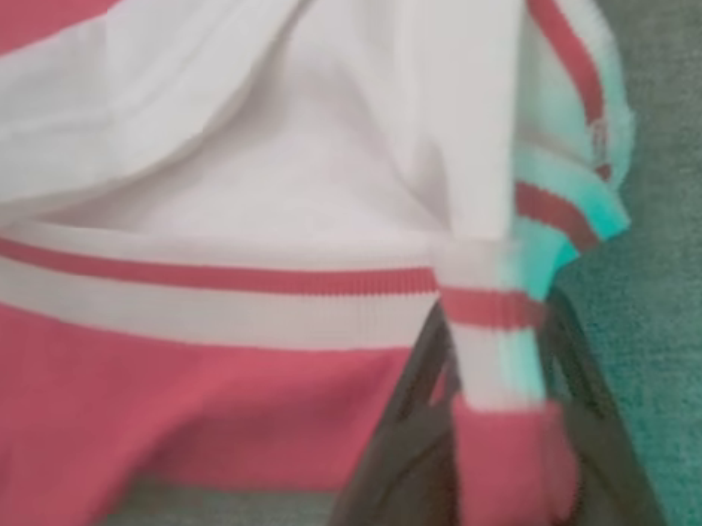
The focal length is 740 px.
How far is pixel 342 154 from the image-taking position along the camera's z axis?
118mm

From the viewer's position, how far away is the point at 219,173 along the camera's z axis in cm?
12.9

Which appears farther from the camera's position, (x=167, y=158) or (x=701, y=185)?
(x=167, y=158)

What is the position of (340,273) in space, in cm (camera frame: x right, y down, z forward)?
(-0.1, 0.2, 11.6)

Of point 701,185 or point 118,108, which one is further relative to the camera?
point 118,108

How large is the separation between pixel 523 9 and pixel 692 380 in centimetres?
6.1

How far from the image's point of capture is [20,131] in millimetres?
135

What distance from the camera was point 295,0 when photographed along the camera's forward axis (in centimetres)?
12.0

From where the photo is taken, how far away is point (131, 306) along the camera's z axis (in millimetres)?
133

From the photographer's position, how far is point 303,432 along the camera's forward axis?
12.3cm

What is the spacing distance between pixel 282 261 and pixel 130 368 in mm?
34

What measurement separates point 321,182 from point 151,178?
0.107 feet

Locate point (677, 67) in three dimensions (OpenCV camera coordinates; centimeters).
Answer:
(5.3, -3.2, 11.3)

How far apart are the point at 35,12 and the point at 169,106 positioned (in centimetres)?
5.2

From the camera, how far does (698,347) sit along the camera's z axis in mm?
106

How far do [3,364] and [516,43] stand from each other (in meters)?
0.106

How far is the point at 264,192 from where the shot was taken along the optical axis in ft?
0.406

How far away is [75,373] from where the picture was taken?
138 millimetres

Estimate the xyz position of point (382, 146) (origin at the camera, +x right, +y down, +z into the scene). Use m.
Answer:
(0.005, -0.018, 0.114)

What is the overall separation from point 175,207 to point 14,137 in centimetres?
2.9
